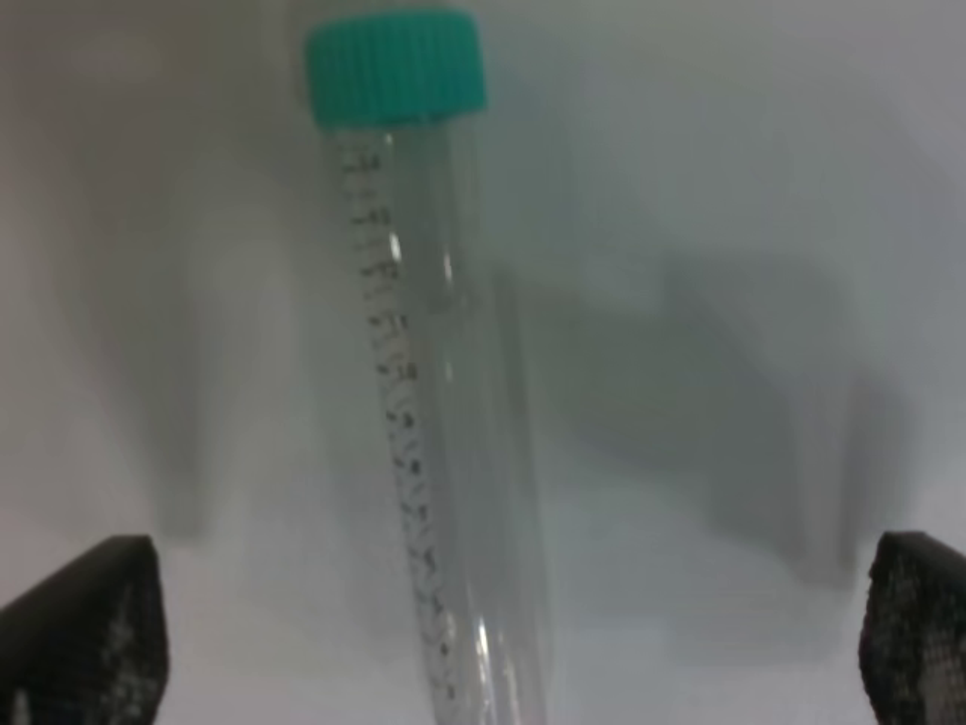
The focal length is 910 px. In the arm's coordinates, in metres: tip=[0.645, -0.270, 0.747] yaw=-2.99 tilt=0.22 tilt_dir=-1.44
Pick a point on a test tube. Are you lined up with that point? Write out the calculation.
Test tube: pixel (430, 379)
Spot straight below the gripper: (509, 546)
Offset right in the image: about -0.012 m
Offset up in the image: about 0.026 m
Image right, in the arm's axes = (cos(yaw), sin(yaw)) = (cos(-2.99), sin(-2.99)) = (-0.989, -0.151)
Image up, in the arm's axes = (-sin(yaw), cos(yaw)) = (0.151, -0.989)
Move = offset right * image right + offset up * image up = -0.012 * (-0.989, -0.151) + 0.026 * (0.151, -0.989) = (0.016, -0.024) m
New position = tip + move = (0.645, -0.270) + (0.016, -0.024) = (0.661, -0.294) m
Length of the move = sqrt(0.016^2 + (-0.024)^2) = 0.029 m
Lined up (within 0.02 m)? 0.029 >= 0.02, so no
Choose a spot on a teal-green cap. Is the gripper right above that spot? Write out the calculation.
Teal-green cap: pixel (396, 68)
Spot straight below the gripper: (509, 546)
Offset right in the image: about -0.015 m
Offset up in the image: about 0.069 m
Image right, in the arm's axes = (cos(yaw), sin(yaw)) = (cos(-2.99), sin(-2.99)) = (-0.989, -0.151)
Image up, in the arm's axes = (-sin(yaw), cos(yaw)) = (0.151, -0.989)
Move = offset right * image right + offset up * image up = -0.015 * (-0.989, -0.151) + 0.069 * (0.151, -0.989) = (0.025, -0.066) m
New position = tip + move = (0.645, -0.270) + (0.025, -0.066) = (0.670, -0.336) m
Length of the move = sqrt(0.025^2 + (-0.066)^2) = 0.071 m
Lined up (within 0.02 m)? 0.071 >= 0.02, so no
